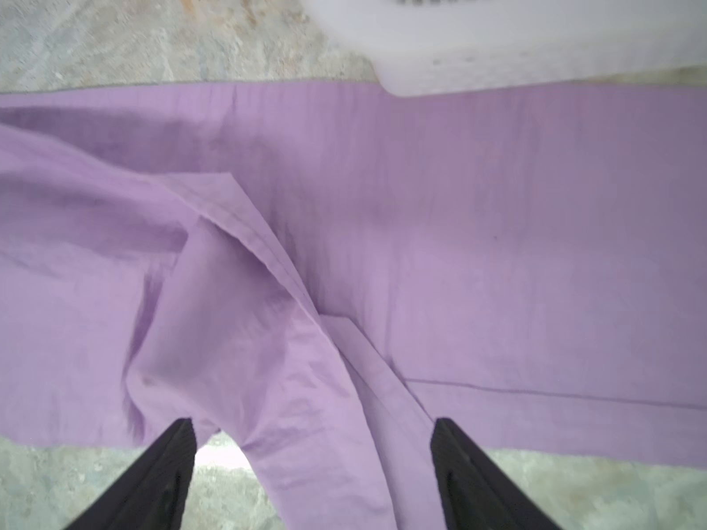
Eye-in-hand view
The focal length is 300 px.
Prompt: The fabric near (161, 244) would end up on which side, left or right, if the picture were turned through 360°?
Response: left

Prompt: What sign is the fabric near (161, 244)'s horizontal offset from centre if leftward counts as positive, negative or positive?
Response: positive

